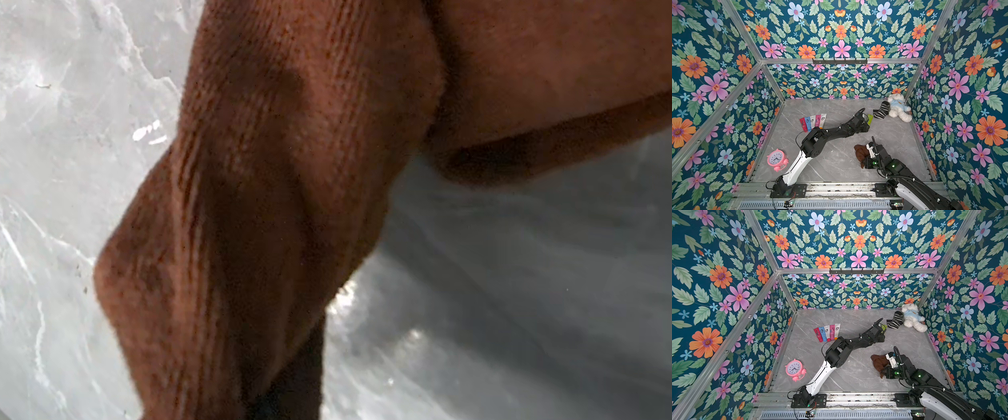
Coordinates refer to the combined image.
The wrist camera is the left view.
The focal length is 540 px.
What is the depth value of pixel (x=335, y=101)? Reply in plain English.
8.9 centimeters, roughly.
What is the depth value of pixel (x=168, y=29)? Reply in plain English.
15.9 centimeters, roughly.
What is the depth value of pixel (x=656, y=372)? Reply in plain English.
13.3 centimeters, roughly.
